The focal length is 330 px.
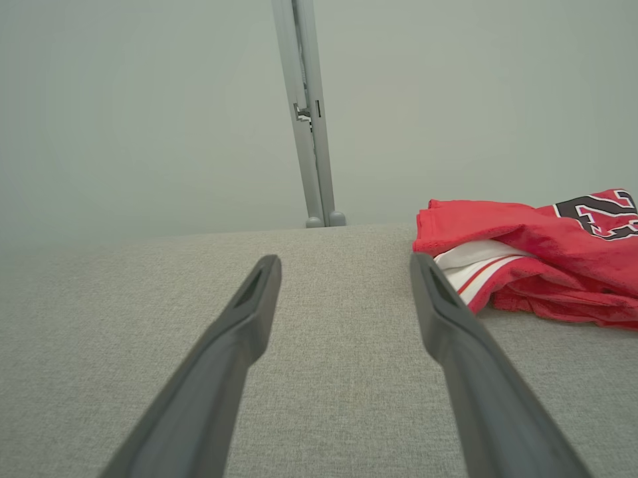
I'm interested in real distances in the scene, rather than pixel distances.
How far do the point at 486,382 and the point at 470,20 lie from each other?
2.374 ft

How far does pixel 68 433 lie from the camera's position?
22.9 cm

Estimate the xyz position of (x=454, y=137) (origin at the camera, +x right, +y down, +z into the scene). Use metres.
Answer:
(0.290, -0.217, 0.684)

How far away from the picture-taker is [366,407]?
216mm

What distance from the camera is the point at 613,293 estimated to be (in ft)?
0.756

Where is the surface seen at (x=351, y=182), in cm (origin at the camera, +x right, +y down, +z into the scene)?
(7.7, -13.0, 75.4)

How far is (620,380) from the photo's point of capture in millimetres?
206

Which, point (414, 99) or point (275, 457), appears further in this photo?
point (414, 99)

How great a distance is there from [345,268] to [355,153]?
43.0cm

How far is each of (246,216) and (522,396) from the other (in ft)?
2.565

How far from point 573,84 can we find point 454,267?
24.45 inches

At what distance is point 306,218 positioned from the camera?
0.797 metres

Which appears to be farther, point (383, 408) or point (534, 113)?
point (534, 113)

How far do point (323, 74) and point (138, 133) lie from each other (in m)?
0.428

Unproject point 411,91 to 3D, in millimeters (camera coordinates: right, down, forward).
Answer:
(189, -299, 650)

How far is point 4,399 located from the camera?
261 mm

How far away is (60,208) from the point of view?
2.773ft

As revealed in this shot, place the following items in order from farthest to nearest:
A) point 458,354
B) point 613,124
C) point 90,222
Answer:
point 90,222
point 613,124
point 458,354

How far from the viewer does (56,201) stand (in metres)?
0.835

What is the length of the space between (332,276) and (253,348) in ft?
0.864

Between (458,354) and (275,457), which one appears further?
(275,457)

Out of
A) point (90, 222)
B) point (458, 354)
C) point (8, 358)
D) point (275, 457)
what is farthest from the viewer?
point (90, 222)

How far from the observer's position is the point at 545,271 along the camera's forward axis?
0.772 ft
